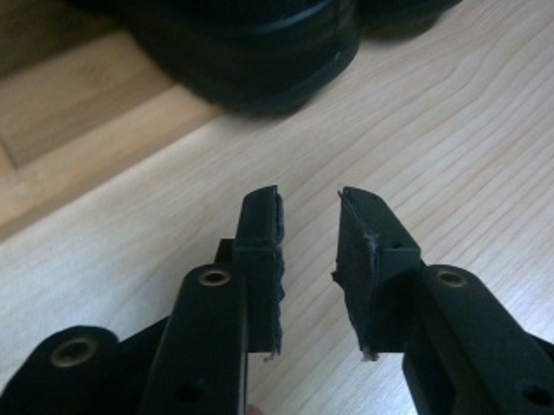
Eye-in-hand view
(1) What's the as-the-crow-flies distance from the spot at (518, 99) to the spot at (528, 52)?
[A] 2.1 centimeters
[B] 1.2 centimeters
[C] 3.8 centimeters
Solution: [C]
(2) distance from camera to the spot at (77, 90)?
[A] 4.6 centimeters
[B] 35.8 centimeters
[C] 9.1 centimeters
[D] 18.0 centimeters
Solution: [D]
(3) Which is farther away in this picture, the spot at (89, 331) or the spot at (340, 89)?
[A] the spot at (340, 89)
[B] the spot at (89, 331)
Solution: [A]
(4) Say the depth of the spot at (528, 52).
[A] 44.6 centimeters
[B] 20.9 centimeters
Solution: [B]
(5) What's the camera depth reading for the spot at (154, 163)?
[A] 28.4 centimeters
[B] 10.3 centimeters
[C] 17.1 centimeters
[D] 47.3 centimeters
Solution: [C]
(6) Tell me how far it is between the spot at (89, 331) and the spot at (154, 163).
[A] 5.9 centimeters
[B] 11.8 centimeters
Solution: [B]
(7) Quick one: depth of the spot at (449, 68)?
[A] 20.2 centimeters
[B] 4.9 centimeters
[C] 10.0 centimeters
Solution: [A]
(8) From where this photo was taken, how far away is the spot at (518, 99)?
[A] 12.2 centimeters
[B] 19.4 centimeters
Solution: [B]
